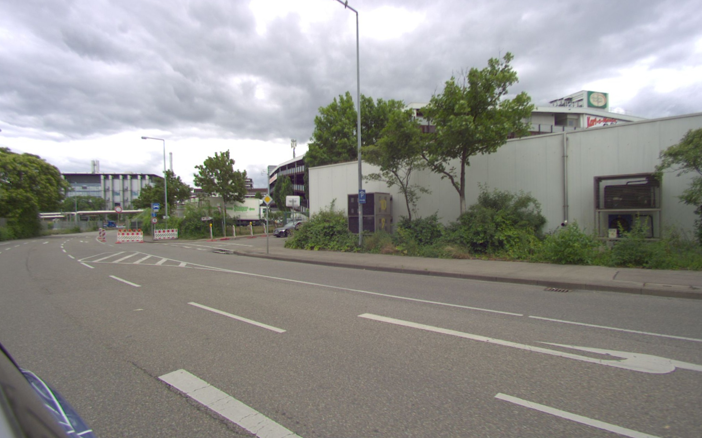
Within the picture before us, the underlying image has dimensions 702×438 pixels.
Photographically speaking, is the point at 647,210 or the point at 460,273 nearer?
the point at 460,273

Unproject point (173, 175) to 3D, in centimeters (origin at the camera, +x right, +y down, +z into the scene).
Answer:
(-2299, -555, 4711)

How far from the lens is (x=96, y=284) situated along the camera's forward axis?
915cm

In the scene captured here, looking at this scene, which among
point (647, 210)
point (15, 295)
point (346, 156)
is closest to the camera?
point (15, 295)

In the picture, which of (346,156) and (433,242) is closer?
(433,242)

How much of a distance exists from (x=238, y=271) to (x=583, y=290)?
922 cm

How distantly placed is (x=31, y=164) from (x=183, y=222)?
29.3m

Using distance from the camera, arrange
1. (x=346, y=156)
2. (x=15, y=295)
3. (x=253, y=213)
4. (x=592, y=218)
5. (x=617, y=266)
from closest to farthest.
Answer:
1. (x=15, y=295)
2. (x=617, y=266)
3. (x=592, y=218)
4. (x=346, y=156)
5. (x=253, y=213)

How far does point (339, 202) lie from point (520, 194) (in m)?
9.97

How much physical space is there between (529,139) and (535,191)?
6.83 ft

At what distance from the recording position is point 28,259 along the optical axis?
54.8 feet

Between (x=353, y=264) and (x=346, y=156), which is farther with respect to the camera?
(x=346, y=156)

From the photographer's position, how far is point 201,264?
549 inches

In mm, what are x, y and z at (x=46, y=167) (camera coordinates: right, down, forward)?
(-42650, -6967, 50597)

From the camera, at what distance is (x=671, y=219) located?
1236 cm

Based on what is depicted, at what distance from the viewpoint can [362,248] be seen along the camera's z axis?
667 inches

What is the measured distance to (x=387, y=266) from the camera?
1211 centimetres

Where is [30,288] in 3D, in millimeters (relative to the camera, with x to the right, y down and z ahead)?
(-7663, 1619, 8648)

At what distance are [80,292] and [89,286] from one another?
0.99 meters

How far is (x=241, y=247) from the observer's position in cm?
2280

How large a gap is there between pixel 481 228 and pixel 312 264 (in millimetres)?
6343

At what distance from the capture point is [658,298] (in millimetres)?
7101

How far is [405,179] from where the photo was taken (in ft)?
61.2
